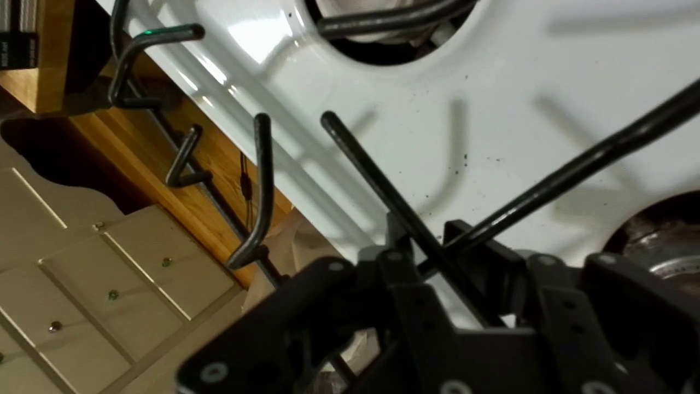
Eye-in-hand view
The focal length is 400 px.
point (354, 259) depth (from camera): 25.1 centimeters
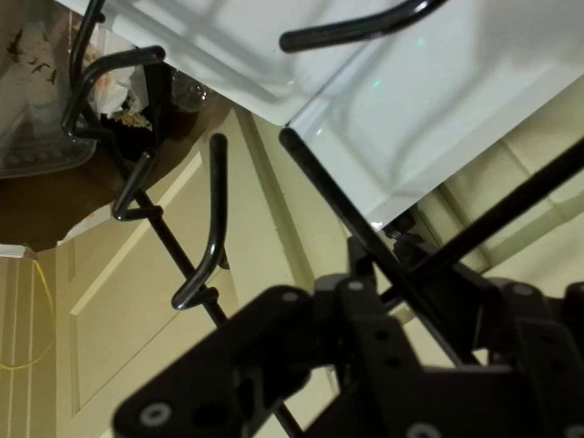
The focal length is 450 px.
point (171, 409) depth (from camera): 8.3 centimeters
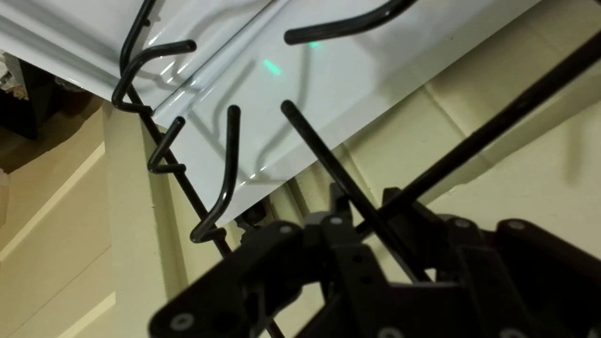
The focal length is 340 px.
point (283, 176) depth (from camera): 28.4 centimeters
